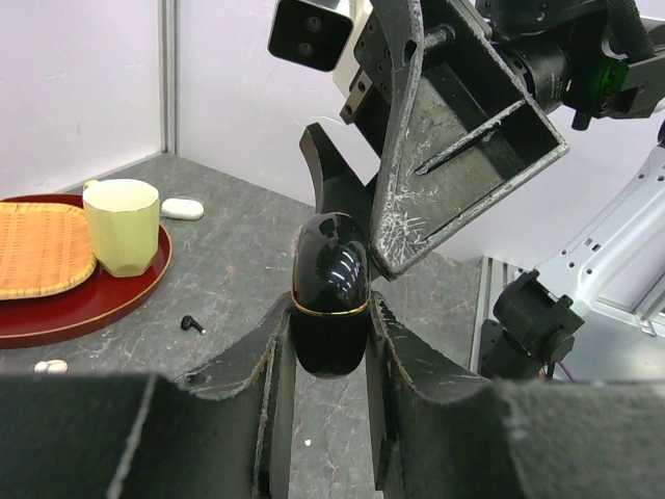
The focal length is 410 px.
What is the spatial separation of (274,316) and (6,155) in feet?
2.322

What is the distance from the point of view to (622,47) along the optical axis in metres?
0.227

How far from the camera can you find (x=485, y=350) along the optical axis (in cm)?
55.4

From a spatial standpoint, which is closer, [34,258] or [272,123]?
[34,258]

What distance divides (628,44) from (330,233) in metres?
0.225

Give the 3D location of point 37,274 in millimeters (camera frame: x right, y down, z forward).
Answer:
(-369, 29, 494)

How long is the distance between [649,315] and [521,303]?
0.441m

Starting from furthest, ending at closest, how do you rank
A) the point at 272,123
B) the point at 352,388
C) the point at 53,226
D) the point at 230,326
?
the point at 272,123 > the point at 53,226 > the point at 230,326 > the point at 352,388

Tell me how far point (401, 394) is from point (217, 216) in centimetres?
69.2

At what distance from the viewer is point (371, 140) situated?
0.778 ft

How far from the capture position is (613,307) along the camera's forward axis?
29.14 inches

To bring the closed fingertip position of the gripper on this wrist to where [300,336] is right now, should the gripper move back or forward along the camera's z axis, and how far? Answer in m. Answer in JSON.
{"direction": "back", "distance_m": 0.031}

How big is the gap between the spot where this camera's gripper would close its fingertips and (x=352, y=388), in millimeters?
358

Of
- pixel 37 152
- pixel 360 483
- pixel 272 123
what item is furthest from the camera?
pixel 272 123

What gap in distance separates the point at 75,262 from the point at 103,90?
37.9 centimetres

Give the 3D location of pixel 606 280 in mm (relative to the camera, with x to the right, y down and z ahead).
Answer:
(288, 31, 433)

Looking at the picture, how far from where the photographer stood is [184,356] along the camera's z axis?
464mm

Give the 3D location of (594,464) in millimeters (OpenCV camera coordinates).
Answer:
(19, 16, 30)

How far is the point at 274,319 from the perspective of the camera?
0.387 ft

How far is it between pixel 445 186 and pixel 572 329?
39.1 cm

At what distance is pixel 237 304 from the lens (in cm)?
55.1

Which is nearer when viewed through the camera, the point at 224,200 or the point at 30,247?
the point at 30,247

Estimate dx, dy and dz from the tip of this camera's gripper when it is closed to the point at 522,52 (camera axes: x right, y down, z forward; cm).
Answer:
(10.2, -12.7, 7.0)

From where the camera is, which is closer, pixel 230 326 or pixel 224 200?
pixel 230 326

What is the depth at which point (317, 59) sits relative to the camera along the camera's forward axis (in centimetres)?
23.4

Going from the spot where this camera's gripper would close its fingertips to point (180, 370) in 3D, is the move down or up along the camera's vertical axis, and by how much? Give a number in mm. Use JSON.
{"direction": "down", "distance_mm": 113}

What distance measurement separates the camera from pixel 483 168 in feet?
0.481
